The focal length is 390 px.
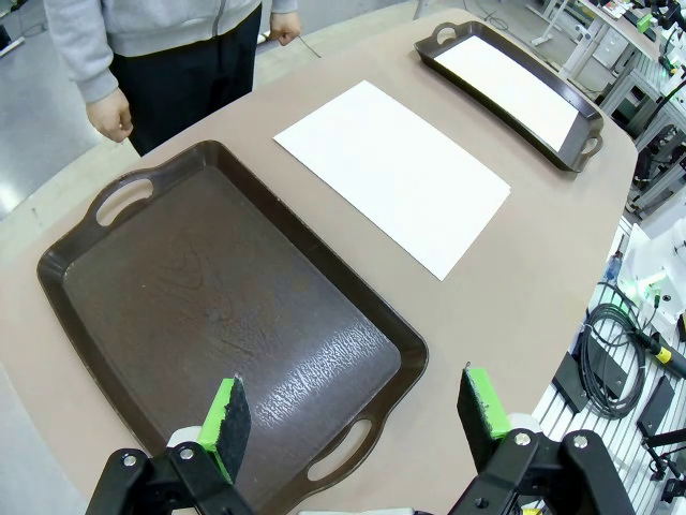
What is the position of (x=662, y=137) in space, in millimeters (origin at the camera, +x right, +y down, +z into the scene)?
(2297, -888, 1973)

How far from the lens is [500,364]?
1.437 ft

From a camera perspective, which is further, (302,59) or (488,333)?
(302,59)

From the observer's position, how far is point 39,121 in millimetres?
1510

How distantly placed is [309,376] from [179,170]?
30.1 cm

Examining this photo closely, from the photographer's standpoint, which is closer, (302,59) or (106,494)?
(106,494)

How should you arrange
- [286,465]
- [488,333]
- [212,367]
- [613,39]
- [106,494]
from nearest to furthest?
[106,494] → [286,465] → [212,367] → [488,333] → [613,39]

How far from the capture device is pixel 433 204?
0.520m

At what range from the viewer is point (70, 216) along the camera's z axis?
416 mm

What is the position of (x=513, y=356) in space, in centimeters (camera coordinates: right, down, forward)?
(21.7, 11.9, 44.6)

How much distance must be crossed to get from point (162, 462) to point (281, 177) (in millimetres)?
440

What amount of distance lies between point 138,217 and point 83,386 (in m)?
0.214

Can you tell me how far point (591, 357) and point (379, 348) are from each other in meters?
0.479

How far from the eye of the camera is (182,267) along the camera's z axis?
416 mm

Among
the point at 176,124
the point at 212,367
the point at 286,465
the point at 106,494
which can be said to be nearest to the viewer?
the point at 106,494

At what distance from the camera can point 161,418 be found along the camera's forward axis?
34.3cm

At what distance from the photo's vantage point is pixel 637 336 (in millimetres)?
647

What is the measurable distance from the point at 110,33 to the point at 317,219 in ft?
1.565

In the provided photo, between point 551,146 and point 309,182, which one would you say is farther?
point 551,146

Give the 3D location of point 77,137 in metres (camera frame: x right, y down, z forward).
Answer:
(-1.277, -0.601, 1.501)

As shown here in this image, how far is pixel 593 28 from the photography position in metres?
1.459

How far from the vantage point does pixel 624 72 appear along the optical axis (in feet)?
5.142

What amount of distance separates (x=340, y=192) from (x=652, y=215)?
2.157 meters
